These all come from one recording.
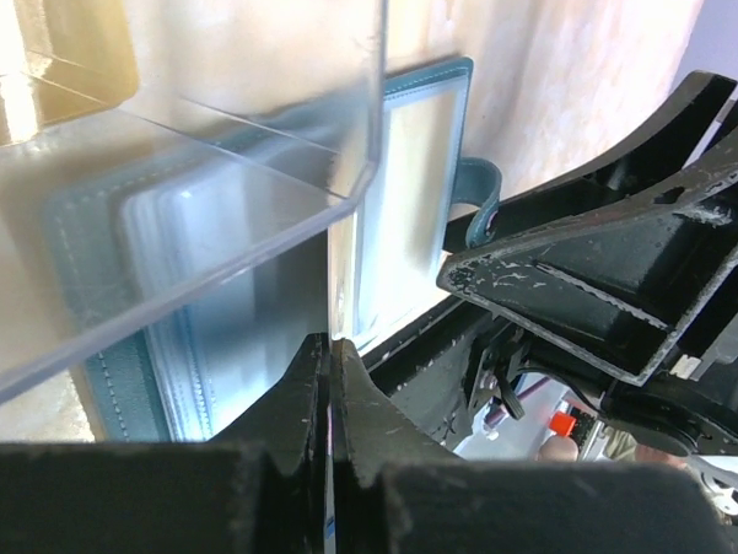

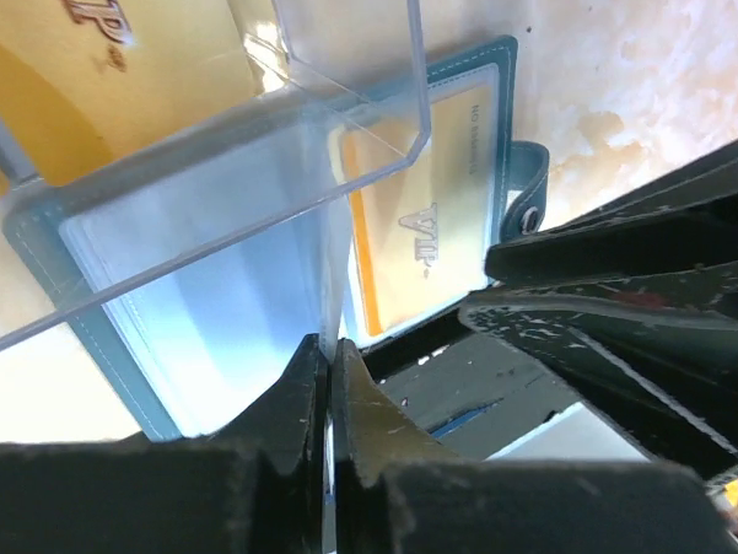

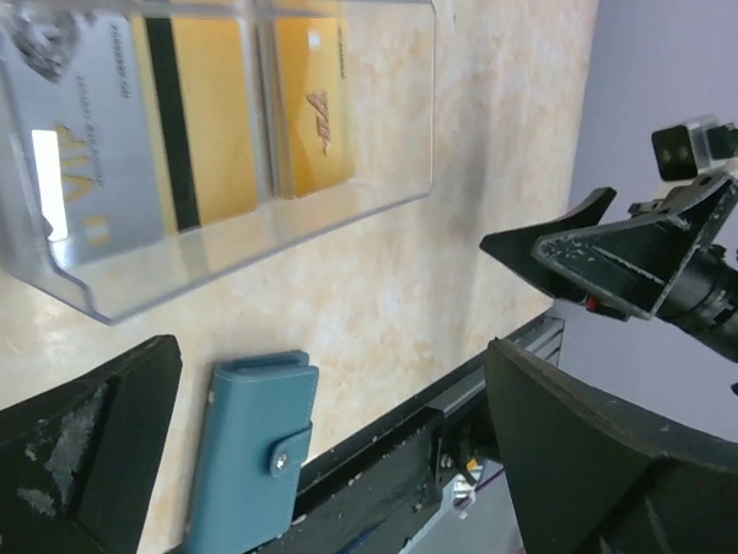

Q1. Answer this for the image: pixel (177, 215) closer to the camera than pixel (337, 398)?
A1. Yes

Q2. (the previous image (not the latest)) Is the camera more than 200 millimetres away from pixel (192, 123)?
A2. No

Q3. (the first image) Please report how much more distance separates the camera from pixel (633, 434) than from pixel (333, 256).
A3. The depth offset of pixel (633, 434) relative to pixel (333, 256) is 179 millimetres.

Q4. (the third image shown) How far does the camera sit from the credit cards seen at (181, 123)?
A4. Looking through the camera, the credit cards seen at (181, 123) are about 225 millimetres away.

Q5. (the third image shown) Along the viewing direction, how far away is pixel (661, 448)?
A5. From where the picture was taken, pixel (661, 448) is about 77 millimetres away.

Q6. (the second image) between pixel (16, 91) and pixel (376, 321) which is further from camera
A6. Measured from the camera, the farther of pixel (16, 91) and pixel (376, 321) is pixel (376, 321).

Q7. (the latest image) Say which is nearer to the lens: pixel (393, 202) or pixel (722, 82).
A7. Pixel (393, 202) and pixel (722, 82) differ in depth, and the closer of them is pixel (393, 202).

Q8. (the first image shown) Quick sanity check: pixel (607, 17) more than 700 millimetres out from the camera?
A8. No

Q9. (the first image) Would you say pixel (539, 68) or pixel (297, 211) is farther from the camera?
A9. Between pixel (297, 211) and pixel (539, 68), the one that lies farther from the camera is pixel (539, 68).

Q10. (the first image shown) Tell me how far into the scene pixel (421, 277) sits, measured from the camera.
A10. Along the camera's viewing axis, pixel (421, 277) is 240 millimetres out.

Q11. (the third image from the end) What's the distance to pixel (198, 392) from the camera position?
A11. The camera sees pixel (198, 392) at a depth of 148 millimetres.

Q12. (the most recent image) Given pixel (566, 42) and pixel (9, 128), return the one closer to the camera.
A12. Depth-wise, of pixel (566, 42) and pixel (9, 128), the nearer is pixel (9, 128).

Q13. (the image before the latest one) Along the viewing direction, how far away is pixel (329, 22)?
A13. The range from the camera to pixel (329, 22) is 145 millimetres.

